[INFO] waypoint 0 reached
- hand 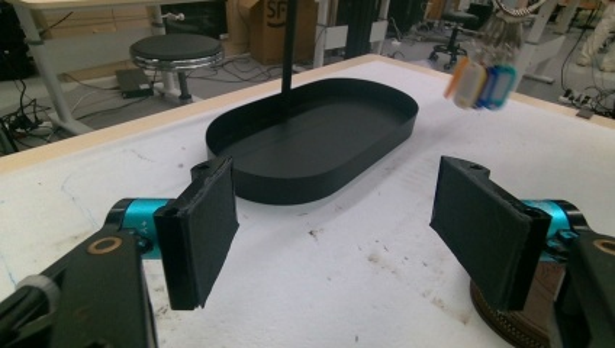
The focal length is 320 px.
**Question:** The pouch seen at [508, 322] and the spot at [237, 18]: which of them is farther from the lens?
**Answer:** the spot at [237, 18]

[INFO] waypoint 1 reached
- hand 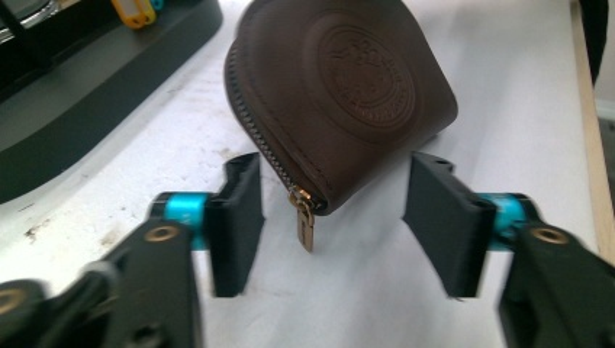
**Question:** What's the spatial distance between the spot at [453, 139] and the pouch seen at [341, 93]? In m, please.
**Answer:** 0.078 metres

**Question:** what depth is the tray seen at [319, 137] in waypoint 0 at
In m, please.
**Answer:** 0.380 metres

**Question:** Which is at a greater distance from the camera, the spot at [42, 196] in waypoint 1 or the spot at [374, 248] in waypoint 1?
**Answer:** the spot at [42, 196] in waypoint 1

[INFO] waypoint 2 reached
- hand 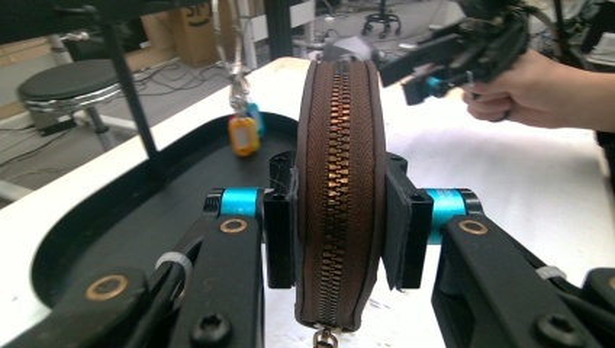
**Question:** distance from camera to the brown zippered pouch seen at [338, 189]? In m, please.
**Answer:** 0.086 metres

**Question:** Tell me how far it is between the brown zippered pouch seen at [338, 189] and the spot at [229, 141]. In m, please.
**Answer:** 0.346 metres

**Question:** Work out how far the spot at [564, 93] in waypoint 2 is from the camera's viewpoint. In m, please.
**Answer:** 0.296 metres

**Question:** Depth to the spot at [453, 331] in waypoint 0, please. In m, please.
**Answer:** 0.192 metres

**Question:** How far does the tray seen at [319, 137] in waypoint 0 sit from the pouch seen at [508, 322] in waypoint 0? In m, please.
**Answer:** 0.257 metres

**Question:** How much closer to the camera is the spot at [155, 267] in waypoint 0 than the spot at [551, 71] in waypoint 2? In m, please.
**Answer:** 0.078 metres

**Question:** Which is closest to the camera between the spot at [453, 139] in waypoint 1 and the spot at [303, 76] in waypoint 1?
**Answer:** the spot at [303, 76] in waypoint 1

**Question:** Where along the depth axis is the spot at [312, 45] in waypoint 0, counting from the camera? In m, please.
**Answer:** 2.542 metres

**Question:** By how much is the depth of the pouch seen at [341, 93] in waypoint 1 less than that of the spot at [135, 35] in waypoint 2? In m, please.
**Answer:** 2.358 metres

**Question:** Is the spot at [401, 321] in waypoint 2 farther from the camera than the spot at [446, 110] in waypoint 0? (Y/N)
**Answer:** N

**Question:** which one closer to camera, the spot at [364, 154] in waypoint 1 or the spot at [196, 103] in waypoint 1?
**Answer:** the spot at [364, 154] in waypoint 1

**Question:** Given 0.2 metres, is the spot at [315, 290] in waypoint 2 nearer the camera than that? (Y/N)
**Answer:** Y

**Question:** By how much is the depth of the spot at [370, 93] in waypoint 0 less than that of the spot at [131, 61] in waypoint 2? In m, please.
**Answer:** 1.904 metres

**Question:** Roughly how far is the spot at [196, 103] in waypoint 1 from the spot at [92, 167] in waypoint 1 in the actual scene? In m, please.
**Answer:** 0.079 metres

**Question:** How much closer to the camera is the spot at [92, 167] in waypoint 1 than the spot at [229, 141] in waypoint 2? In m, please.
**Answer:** 0.212 metres

